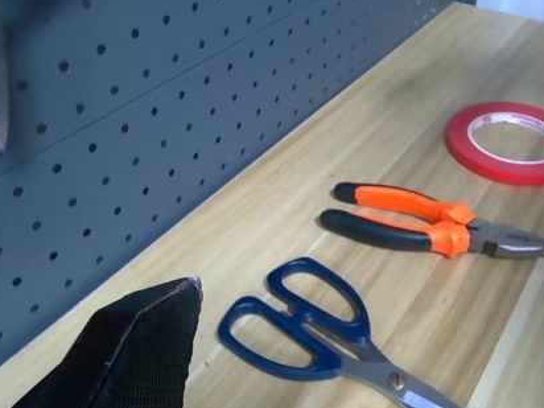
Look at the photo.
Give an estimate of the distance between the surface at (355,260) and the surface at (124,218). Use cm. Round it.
Roughly 16 centimetres in a straight line.
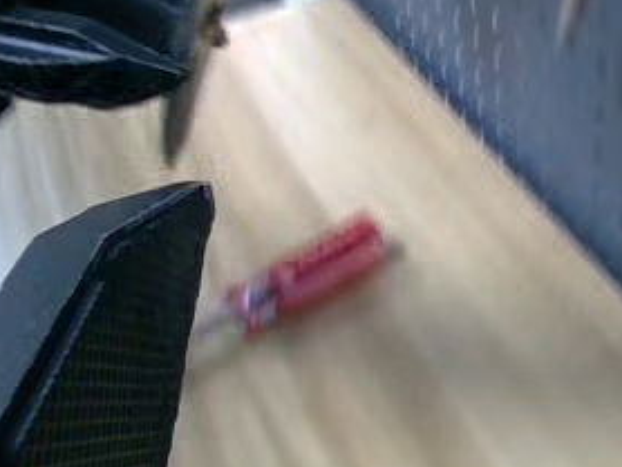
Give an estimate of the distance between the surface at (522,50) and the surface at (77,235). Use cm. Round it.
Roughly 38 centimetres in a straight line.
